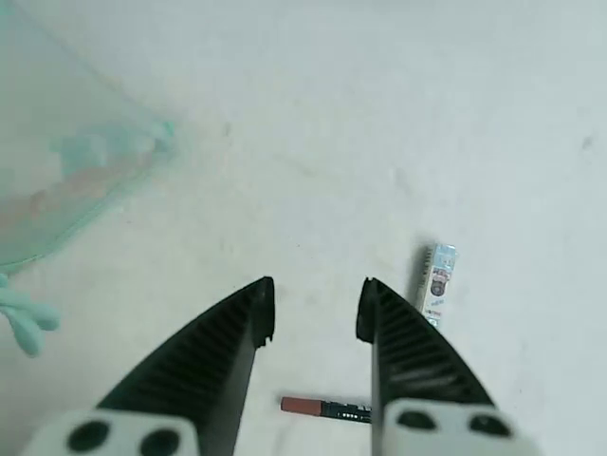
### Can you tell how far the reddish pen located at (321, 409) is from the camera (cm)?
31.0 cm

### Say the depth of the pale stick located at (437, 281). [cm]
33.0 cm

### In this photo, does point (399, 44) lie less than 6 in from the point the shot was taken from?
no

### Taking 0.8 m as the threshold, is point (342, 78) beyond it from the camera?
no

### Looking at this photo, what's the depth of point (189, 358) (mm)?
95 mm

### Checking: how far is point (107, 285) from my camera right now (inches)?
11.2 in

